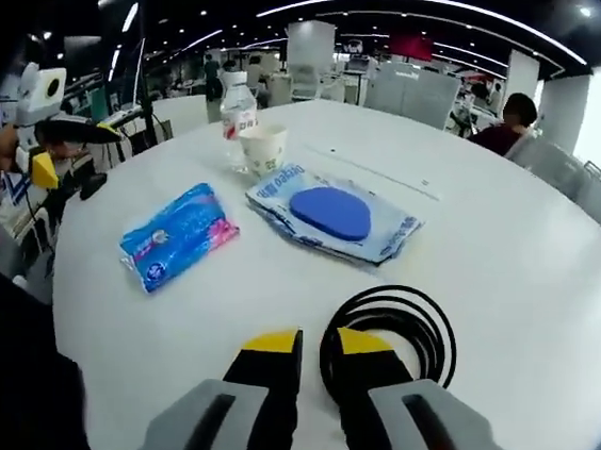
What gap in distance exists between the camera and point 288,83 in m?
3.346

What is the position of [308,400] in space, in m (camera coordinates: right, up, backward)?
(0.004, -0.132, -0.132)

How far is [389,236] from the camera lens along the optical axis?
25.5cm

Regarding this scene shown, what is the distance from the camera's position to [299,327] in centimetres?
18.3

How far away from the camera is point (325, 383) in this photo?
140 millimetres

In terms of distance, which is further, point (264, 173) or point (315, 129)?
point (315, 129)

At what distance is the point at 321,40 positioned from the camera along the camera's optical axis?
3.316 metres

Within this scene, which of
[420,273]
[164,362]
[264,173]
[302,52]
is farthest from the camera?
[302,52]

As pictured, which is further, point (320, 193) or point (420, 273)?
point (320, 193)

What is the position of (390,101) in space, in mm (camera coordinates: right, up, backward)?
(443, 626, -950)

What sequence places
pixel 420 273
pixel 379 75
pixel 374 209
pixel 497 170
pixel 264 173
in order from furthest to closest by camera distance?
pixel 379 75 → pixel 497 170 → pixel 264 173 → pixel 374 209 → pixel 420 273

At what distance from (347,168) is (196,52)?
5.798m

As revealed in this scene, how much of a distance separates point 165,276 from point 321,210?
0.202 meters

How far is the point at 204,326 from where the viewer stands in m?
0.180

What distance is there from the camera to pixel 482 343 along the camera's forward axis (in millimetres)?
146

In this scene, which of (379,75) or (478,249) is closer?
(478,249)

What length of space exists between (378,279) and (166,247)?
0.773 ft

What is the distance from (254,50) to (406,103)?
208.01 inches

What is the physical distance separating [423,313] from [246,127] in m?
0.359

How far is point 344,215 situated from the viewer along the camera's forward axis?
0.277 meters

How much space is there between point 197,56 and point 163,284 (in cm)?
592.5

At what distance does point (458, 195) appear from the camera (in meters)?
0.350

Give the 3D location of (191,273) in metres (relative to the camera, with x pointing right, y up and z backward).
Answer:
(-0.121, -0.053, -0.226)
